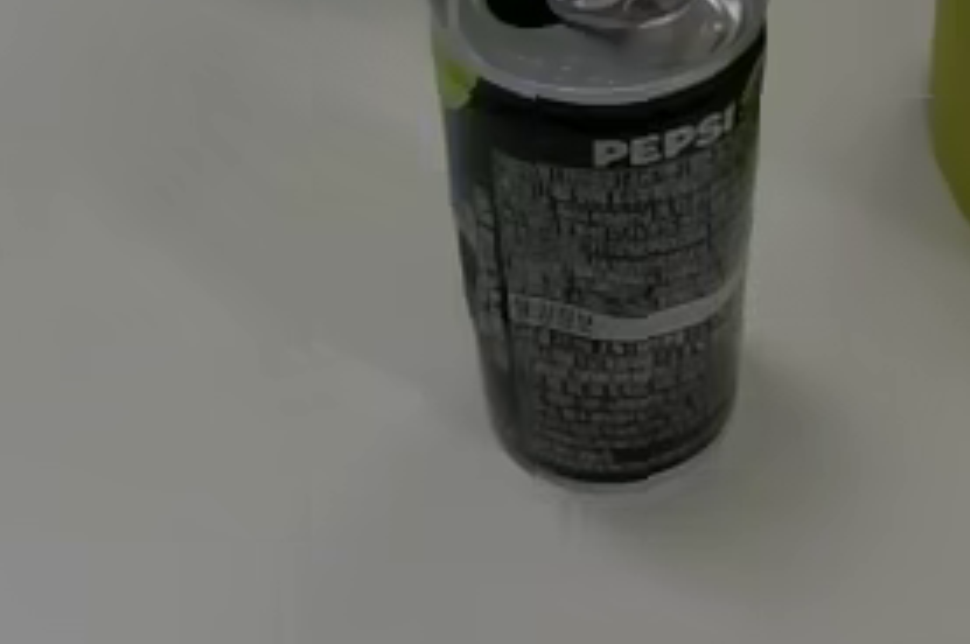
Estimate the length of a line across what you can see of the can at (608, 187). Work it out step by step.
Physical span ≈ 4.8 cm
Edge pixels: (453, 187), (751, 187)
Span in pixels = 751 - 453 = 298 px
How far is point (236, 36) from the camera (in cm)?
35.8
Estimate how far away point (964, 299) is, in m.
0.307
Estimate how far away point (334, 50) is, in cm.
35.7
